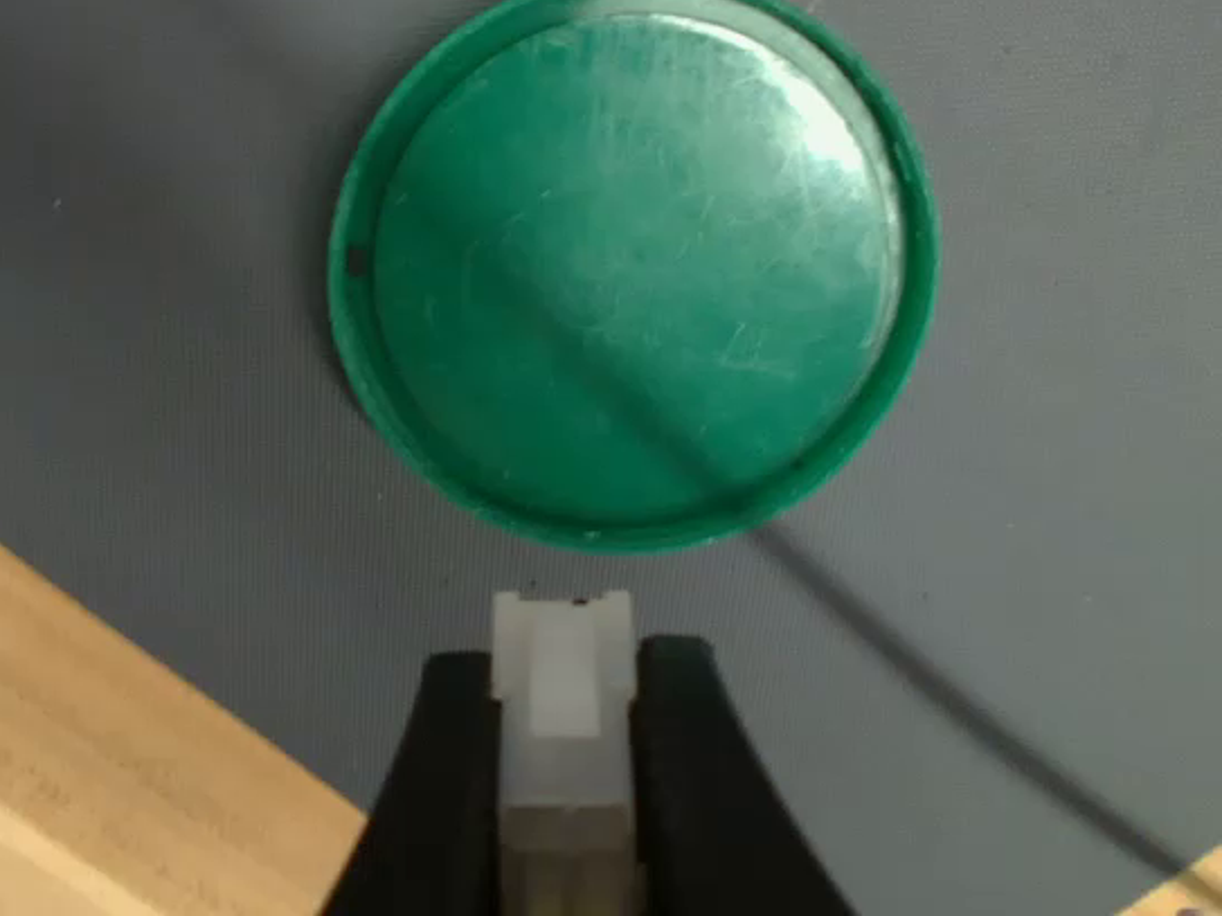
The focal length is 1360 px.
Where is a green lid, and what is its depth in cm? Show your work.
Position in the image: (635, 255)
Opposite edges: (486, 516), (780, 2)
Size in pixels = sqrt((780 - 486)^2 + (516 - 2)^2) = 592 px
Real size ≈ 8.5 cm
Distance from the camera = focal length * real size / size in pixels = 1360 * 8.5 / 592 = 19.5 cm
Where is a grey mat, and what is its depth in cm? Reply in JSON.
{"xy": [77, 174], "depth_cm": 19.4}
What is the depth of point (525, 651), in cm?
11.3
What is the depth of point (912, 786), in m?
0.238
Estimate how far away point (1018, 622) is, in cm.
22.6
